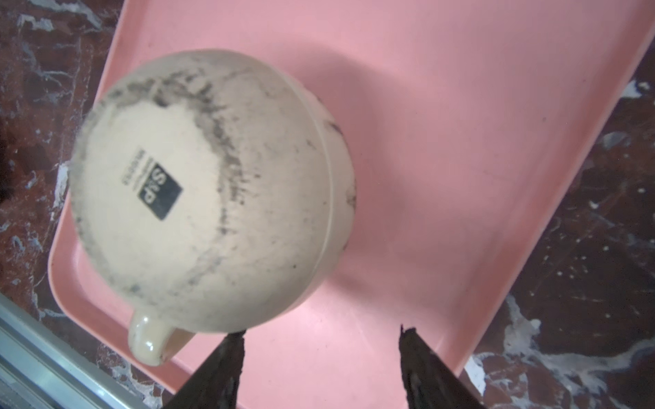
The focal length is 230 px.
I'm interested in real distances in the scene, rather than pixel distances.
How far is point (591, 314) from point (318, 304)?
147 millimetres

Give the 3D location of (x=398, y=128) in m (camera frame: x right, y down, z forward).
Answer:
(0.040, -0.041, 0.136)

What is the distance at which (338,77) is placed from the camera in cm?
14.0

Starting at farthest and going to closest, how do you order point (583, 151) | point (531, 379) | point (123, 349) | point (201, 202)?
point (123, 349) > point (531, 379) > point (583, 151) > point (201, 202)

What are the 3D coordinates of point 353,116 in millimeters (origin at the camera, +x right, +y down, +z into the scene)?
(15, -48, 139)

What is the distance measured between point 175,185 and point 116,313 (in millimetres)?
185

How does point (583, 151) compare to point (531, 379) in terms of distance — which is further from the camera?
point (531, 379)

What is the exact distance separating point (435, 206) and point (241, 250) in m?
0.112

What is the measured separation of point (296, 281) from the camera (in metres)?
0.070

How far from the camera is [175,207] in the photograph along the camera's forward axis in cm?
5.9

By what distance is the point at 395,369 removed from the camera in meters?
0.141

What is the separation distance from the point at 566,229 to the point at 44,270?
368 mm

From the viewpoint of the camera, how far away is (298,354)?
0.491ft

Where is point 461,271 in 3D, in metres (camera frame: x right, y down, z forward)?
(0.075, 0.035, 0.134)

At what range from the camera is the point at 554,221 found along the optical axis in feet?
0.424

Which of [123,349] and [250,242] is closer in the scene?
[250,242]

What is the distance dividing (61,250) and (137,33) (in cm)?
15.8

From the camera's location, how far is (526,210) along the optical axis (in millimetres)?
126

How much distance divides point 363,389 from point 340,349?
0.026m

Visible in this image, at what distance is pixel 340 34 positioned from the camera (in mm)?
138

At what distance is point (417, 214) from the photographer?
0.446ft

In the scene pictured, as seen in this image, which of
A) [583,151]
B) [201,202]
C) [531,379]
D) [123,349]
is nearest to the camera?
[201,202]

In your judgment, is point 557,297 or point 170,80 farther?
point 557,297
